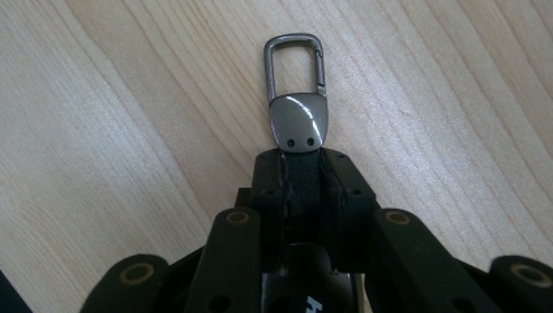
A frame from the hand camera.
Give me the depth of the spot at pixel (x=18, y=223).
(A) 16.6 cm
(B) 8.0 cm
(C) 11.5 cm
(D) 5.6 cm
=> C
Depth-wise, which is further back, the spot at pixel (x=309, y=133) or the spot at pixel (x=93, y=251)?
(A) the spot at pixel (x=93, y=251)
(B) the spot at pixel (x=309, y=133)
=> A
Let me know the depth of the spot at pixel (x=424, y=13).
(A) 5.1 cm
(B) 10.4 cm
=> B
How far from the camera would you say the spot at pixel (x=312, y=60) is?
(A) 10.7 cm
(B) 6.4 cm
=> A
